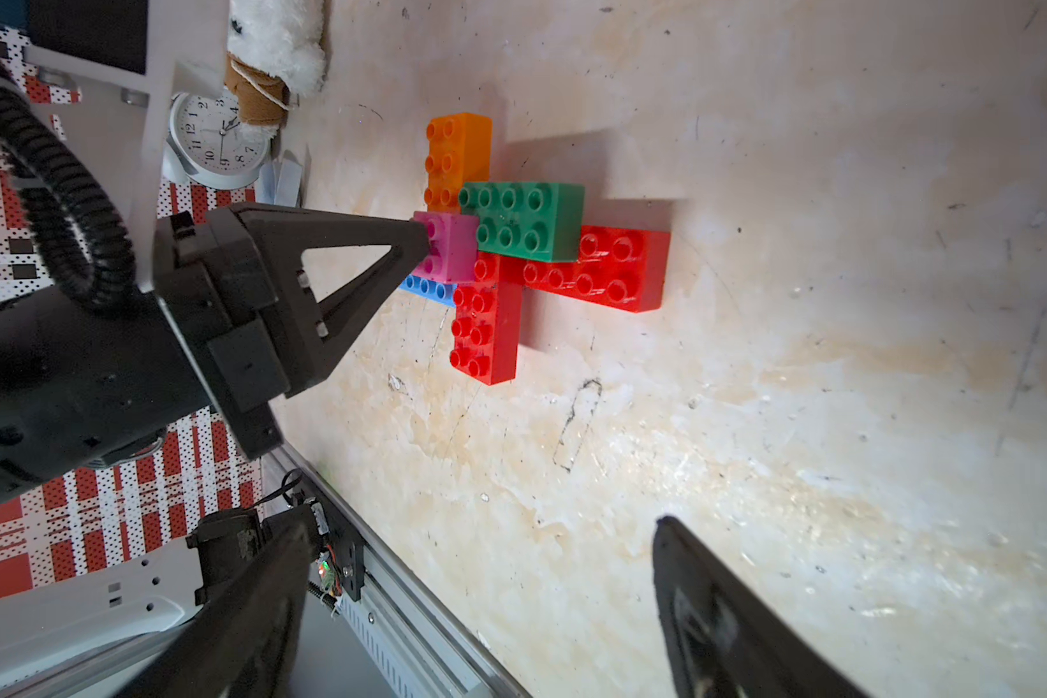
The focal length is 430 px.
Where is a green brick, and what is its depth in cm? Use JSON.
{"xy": [530, 215], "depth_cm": 19.0}
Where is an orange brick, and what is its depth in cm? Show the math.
Location: (458, 162)
Edge pixels: (426, 161), (489, 164)
Size in the image = √((489 - 426)² + (164 - 161)²) = 63 px
Actual size ≈ 3.5 cm
Distance from the camera = focal length · actual size / size in the image = 430 · 3.5 / 63 = 23.9 cm
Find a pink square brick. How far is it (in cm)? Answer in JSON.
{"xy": [449, 261], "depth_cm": 21.1}
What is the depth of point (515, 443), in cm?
26.4
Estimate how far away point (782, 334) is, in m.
0.15
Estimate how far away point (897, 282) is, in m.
0.13
